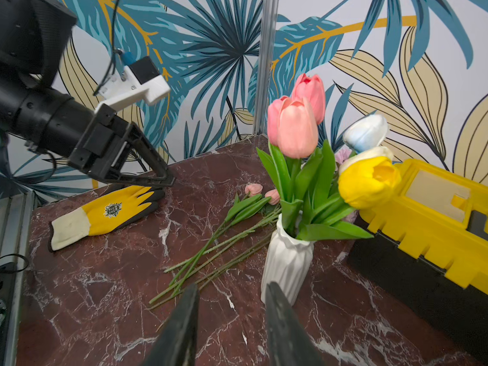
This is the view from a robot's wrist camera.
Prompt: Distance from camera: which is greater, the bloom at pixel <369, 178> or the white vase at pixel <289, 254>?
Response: The white vase.

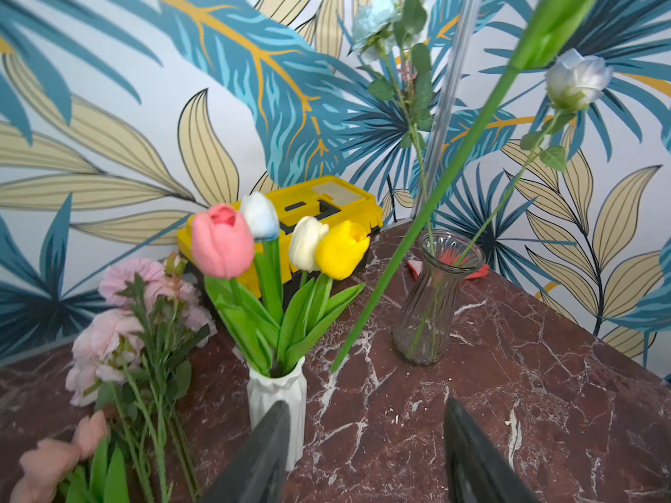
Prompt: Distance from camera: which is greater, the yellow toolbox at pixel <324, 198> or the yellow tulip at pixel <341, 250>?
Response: The yellow toolbox.

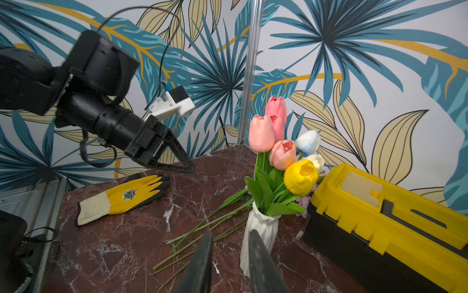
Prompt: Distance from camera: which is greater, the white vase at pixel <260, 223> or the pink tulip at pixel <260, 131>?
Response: The white vase.

